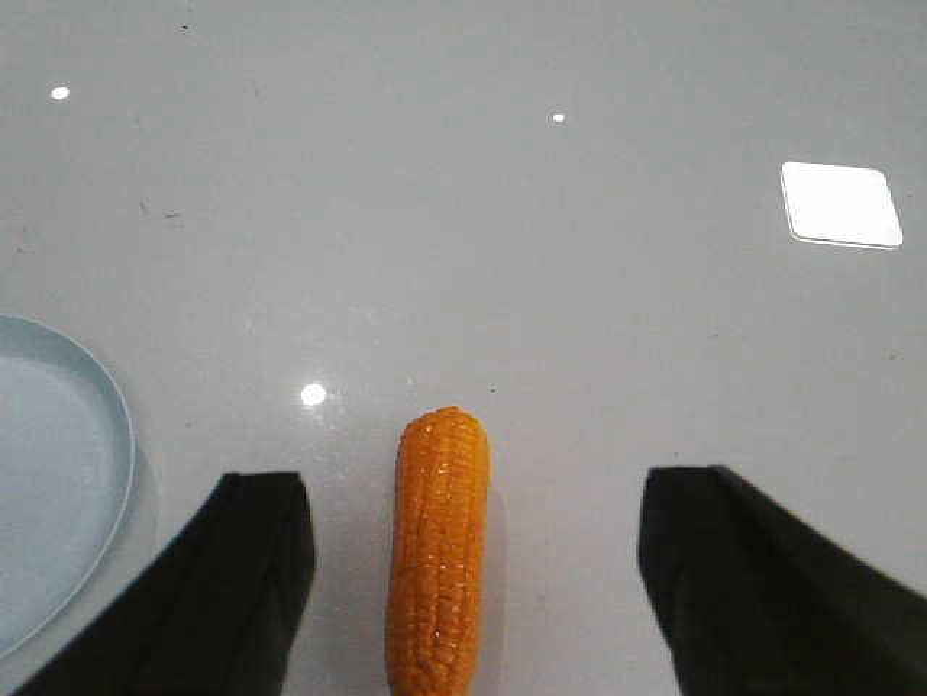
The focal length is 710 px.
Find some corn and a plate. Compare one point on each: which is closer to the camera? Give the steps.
Corn: pixel (442, 464), depth ≈ 31.9 cm
Plate: pixel (65, 424), depth ≈ 37.8 cm
Compare the depths: 31.9 < 37.8
Answer: corn
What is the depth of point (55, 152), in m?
0.50
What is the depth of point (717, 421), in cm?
38.4
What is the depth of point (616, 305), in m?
0.43
